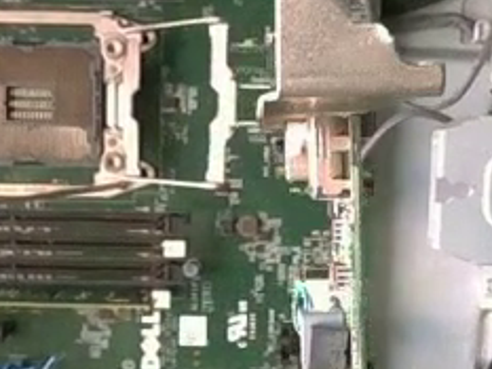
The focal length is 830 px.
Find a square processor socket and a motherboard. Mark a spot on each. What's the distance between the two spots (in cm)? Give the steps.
Square processor socket: at (30, 98), depth ≈ 34.2 cm
Motherboard: at (22, 241), depth ≈ 34.8 cm
Gap across the image ≈ 5.9 cm
Depth gap = 34.8 − 34.2 = 0.6 cm
Straight-line distance = √(gap across the image² + depth gap²) = √(5.9² + 0.6²) = 5.9 cm
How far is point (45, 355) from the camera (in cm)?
35.8
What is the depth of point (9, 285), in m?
0.351
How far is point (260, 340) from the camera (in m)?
0.360
